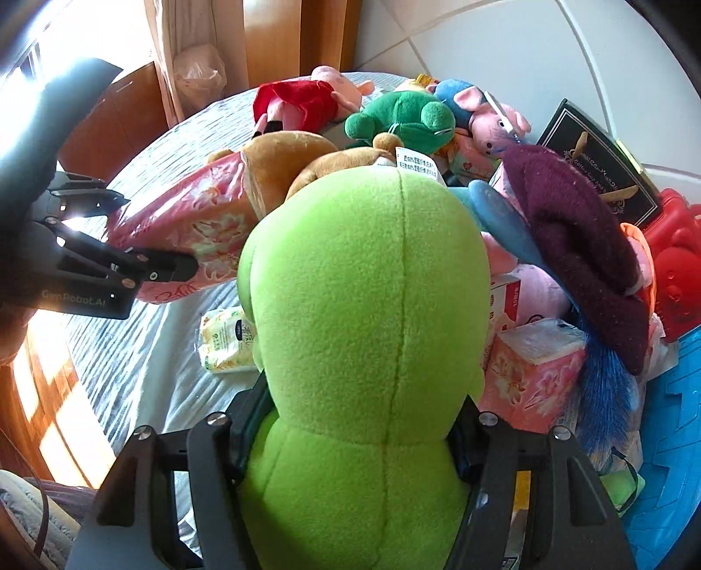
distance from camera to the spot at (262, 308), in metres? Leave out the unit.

0.083

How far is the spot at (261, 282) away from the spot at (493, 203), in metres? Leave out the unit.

0.138

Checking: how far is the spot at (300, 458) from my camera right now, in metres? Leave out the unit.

0.067

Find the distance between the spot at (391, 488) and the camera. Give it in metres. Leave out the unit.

0.062

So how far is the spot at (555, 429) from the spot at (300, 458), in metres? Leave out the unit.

0.088

